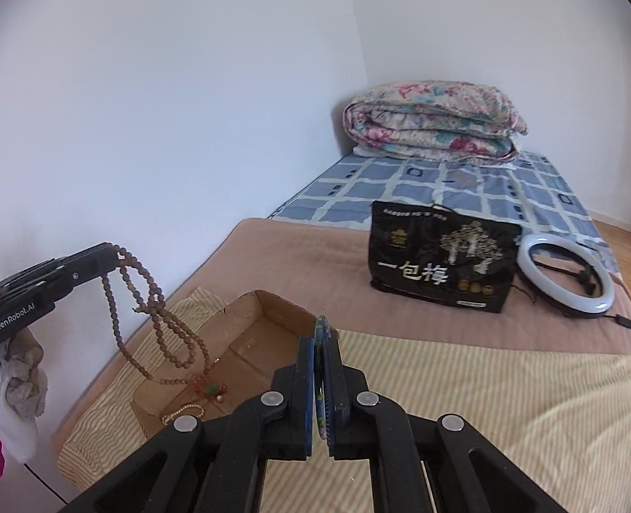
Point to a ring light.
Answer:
[564,273]

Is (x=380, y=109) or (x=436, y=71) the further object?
(x=436, y=71)

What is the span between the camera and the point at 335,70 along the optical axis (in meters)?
1.021

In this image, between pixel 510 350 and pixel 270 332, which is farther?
pixel 270 332

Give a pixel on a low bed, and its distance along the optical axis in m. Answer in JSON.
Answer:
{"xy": [467, 332], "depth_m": 0.359}

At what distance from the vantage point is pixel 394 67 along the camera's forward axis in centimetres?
120.9

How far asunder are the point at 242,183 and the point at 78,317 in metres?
0.515

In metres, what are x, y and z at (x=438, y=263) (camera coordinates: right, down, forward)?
(0.187, 0.008, 0.391)

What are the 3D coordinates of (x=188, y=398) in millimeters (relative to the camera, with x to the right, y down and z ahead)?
(-183, 201, 329)

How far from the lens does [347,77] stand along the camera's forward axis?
1124 millimetres

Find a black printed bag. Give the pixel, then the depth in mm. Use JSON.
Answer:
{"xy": [440, 259], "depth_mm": 389}

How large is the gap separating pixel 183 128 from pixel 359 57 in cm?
119.6

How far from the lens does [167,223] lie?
52.4 centimetres

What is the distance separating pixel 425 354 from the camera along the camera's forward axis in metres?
0.341

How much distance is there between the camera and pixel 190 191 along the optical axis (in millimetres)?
563

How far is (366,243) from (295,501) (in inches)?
19.09

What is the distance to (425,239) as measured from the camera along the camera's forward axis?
15.41 inches

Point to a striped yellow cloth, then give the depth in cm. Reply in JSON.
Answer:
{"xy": [490, 408], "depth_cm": 25.2}

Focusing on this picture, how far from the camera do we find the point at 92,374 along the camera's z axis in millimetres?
378

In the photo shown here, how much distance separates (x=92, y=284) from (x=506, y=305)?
727 millimetres

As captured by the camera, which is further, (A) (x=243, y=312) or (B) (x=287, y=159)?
(B) (x=287, y=159)
